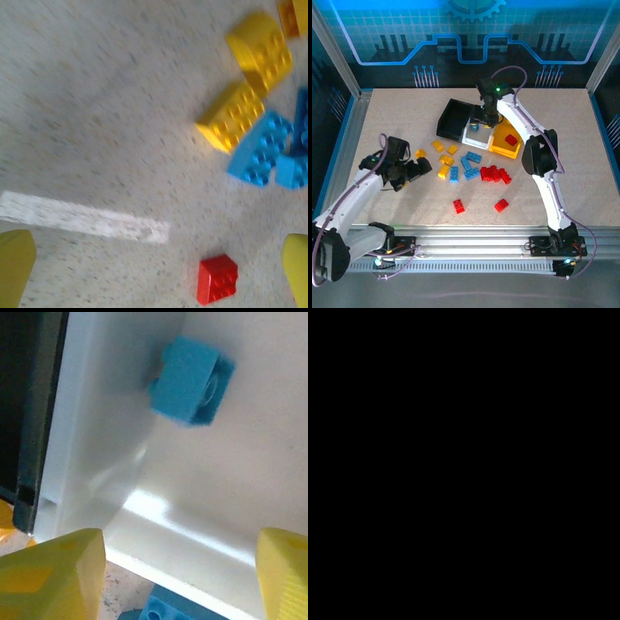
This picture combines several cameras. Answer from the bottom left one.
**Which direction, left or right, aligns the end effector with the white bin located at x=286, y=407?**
right

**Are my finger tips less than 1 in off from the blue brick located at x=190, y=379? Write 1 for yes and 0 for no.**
0

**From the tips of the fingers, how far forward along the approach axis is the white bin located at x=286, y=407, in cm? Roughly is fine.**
7

